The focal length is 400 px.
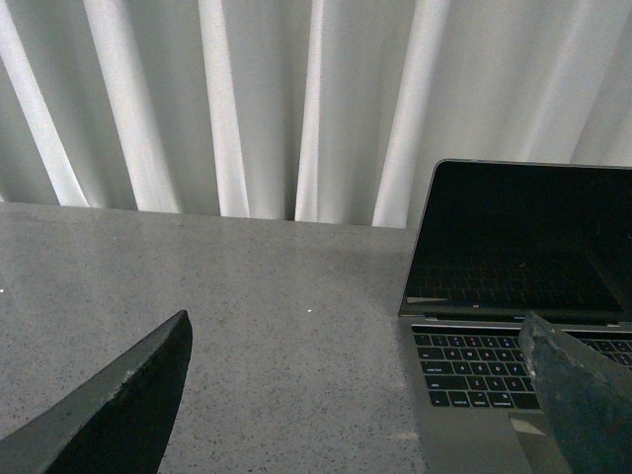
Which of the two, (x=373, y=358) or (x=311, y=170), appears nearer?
(x=373, y=358)

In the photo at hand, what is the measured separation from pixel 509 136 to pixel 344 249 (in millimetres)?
301

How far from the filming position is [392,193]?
2.044 feet

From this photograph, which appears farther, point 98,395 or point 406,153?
point 406,153

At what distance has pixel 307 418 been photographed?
14.11 inches

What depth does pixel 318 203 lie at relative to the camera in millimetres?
641

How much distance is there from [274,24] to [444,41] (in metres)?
0.224

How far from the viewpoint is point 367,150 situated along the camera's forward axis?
0.625 meters

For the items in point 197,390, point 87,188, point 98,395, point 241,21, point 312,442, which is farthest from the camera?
point 87,188

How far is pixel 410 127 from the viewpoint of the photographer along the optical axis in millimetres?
557

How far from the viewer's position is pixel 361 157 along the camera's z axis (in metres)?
0.631

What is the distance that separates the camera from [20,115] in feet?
2.010

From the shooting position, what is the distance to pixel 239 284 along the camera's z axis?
51.6 cm

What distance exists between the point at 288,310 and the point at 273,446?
17.3 cm

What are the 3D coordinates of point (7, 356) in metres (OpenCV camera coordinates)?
(-0.317, 0.116, 0.400)

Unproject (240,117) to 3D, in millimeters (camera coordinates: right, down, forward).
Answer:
(-106, -177, 551)

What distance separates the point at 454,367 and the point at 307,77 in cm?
40.5

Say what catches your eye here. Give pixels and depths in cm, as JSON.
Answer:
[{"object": "laptop", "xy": [474, 394], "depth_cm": 37.9}]
